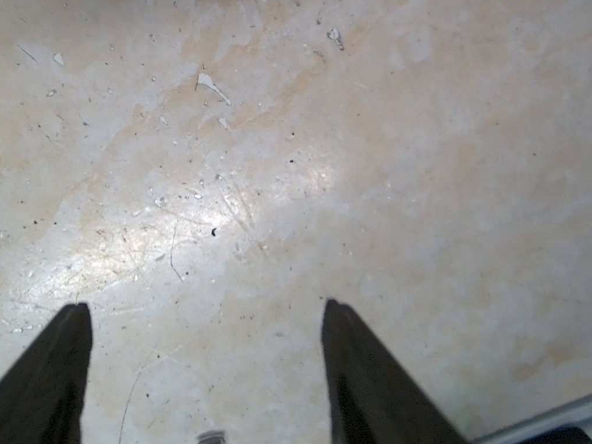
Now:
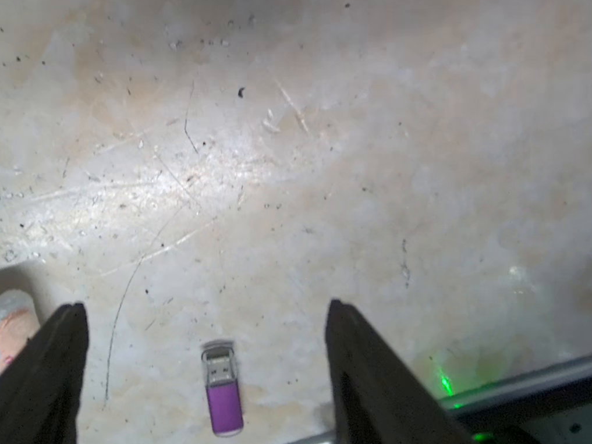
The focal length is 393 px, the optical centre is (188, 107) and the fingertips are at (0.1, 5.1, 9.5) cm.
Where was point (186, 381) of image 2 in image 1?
out of view
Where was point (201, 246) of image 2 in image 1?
[190, 354]
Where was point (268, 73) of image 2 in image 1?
[234, 216]
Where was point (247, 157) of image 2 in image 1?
[223, 281]
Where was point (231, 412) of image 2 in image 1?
out of view
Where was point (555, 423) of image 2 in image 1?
out of view
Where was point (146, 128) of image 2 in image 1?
[139, 264]
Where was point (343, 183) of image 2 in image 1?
[303, 294]
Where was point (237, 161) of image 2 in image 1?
[215, 284]
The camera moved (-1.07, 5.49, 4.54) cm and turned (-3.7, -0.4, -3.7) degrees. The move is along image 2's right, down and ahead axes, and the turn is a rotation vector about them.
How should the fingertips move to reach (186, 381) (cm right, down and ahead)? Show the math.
Same point in image 1: out of view, so can't triangulate
Depth ≈ 20.9 cm
Right of the camera ≈ -0.2 cm
Down from the camera ≈ 13.7 cm
Offset = (right, down, depth) − fingertips = (-0.2, 13.7, 20.9) − (0.1, 5.1, 9.5) = (-0.3, 8.6, 11.4) cm
Between the fingers? no
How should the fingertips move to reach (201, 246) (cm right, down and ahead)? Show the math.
Same point in image 1: (190, 354)
Lens distortion: small, but non-square pixels can throw off triangulation
Depth ≈ 18.7 cm
Right of the camera ≈ 0.6 cm
Down from the camera ≈ 6.2 cm
Offset = (right, down, depth) − fingertips = (0.6, 6.2, 18.7) − (0.1, 5.1, 9.5) = (0.5, 1.1, 9.2) cm
Between the fingers? no
